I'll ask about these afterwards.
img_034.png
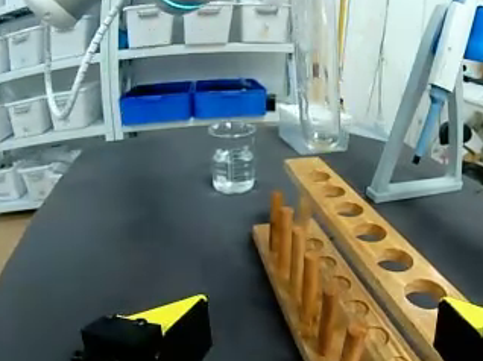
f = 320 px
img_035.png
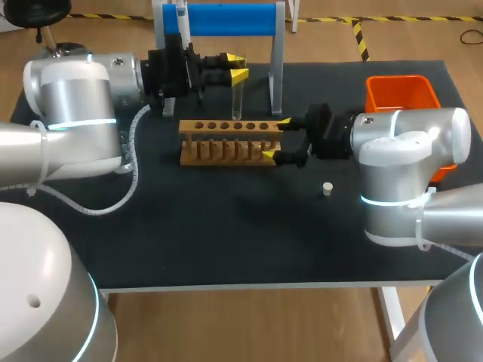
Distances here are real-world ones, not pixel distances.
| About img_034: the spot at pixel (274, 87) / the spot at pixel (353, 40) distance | 75 centimeters |
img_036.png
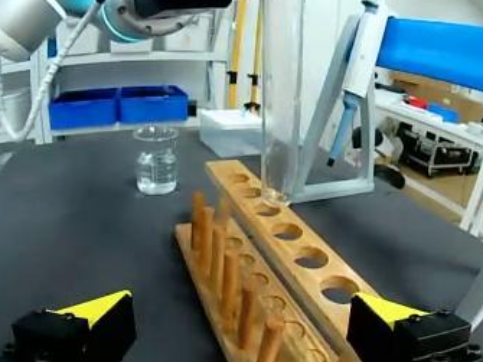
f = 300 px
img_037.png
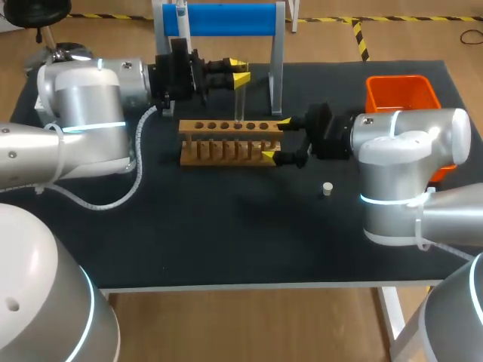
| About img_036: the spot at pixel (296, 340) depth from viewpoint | 19 centimeters |
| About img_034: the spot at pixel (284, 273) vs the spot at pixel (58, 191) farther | the spot at pixel (58, 191) |
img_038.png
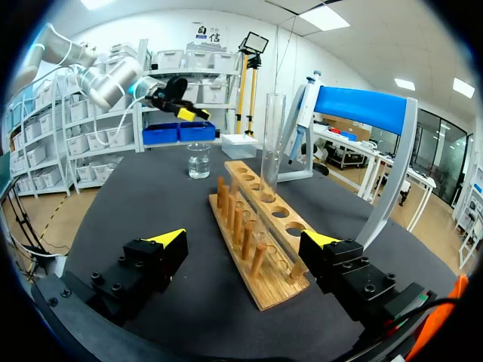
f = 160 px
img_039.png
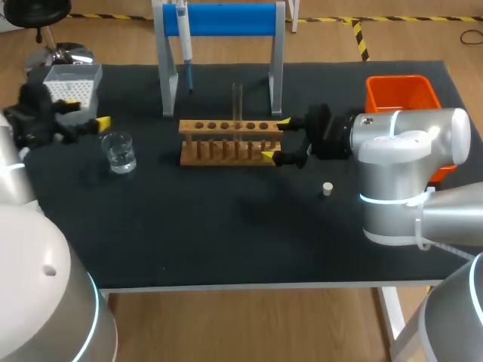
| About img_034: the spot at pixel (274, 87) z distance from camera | 235 centimeters |
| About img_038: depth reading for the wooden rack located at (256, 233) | 23 centimeters |
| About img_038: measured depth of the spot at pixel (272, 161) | 18 centimeters |
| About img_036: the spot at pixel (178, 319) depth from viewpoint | 22 centimeters |
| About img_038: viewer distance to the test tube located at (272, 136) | 17 centimeters |
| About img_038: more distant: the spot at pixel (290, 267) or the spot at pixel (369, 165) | the spot at pixel (369, 165) |
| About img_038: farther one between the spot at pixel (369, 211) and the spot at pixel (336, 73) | the spot at pixel (336, 73) |
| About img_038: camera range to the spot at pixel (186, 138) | 165 centimeters |
